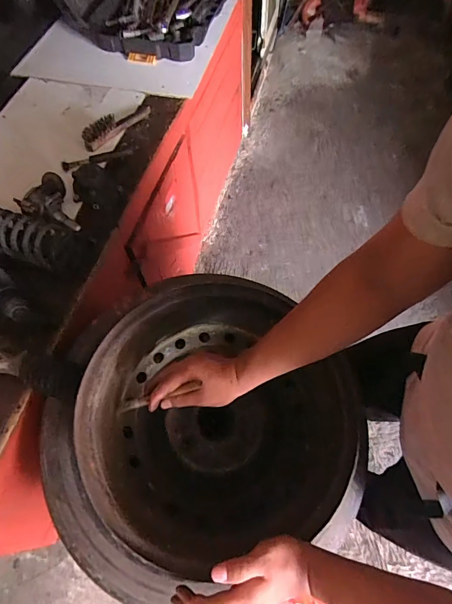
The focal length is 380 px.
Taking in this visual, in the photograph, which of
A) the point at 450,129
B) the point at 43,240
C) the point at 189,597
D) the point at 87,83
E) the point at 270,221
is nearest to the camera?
the point at 450,129

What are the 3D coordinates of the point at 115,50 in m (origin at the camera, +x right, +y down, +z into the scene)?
(-0.348, -0.793, 1.172)

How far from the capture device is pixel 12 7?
1.033 metres

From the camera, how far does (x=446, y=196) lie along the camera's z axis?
11.65 inches

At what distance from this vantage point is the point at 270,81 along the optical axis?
2.002m

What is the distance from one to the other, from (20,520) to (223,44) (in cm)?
144.0

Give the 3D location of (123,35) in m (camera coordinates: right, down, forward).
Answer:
(-0.286, -0.744, 1.038)

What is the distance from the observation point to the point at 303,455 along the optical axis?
1.951 feet

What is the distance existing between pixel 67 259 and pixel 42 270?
2.11 inches

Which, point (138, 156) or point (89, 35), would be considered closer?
point (138, 156)

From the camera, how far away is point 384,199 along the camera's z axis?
1.677 meters

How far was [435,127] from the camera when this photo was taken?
1.806 meters

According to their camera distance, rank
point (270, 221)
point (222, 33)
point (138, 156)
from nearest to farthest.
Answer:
point (138, 156) → point (222, 33) → point (270, 221)

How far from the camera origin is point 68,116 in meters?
1.014

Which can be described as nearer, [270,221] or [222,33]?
[222,33]

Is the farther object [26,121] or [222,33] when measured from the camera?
[222,33]

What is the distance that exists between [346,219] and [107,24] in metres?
1.146

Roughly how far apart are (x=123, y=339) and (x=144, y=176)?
532 millimetres

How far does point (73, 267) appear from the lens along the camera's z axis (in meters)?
0.790

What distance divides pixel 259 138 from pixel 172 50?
2.869 ft

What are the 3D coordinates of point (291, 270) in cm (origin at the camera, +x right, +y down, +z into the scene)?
(27.1, -13.1, 155.3)

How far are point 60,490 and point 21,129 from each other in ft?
2.874

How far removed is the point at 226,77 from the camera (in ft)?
4.997
